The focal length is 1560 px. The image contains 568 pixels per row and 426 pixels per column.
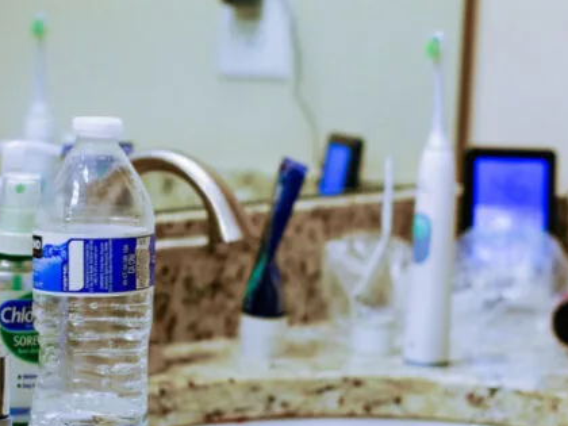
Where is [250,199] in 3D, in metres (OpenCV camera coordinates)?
(-0.04, -0.01, 1.67)

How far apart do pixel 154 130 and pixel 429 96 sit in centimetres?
41

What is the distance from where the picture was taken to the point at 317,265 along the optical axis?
5.42 ft

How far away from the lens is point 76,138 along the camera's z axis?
3.84 feet

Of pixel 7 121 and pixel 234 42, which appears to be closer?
pixel 7 121

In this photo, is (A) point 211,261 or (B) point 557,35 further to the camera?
(B) point 557,35

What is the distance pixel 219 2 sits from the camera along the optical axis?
1.70 m

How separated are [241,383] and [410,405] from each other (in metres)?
0.16

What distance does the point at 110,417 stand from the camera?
42.4 inches

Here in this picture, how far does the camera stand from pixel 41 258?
3.27ft

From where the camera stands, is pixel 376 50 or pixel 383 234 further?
pixel 376 50

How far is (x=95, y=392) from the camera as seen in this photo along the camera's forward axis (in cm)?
111

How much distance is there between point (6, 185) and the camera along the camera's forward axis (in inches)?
41.3

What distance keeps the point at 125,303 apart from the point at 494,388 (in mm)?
414

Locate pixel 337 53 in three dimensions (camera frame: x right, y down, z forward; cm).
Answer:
(6, -18, 181)

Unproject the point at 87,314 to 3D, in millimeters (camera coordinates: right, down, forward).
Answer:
(-146, 75, 1145)

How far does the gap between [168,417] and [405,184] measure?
0.63m

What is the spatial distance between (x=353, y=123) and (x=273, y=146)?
0.12m

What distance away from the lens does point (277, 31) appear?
1750 millimetres

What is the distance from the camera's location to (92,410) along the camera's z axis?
1084 mm

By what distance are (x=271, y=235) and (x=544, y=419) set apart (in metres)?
0.29
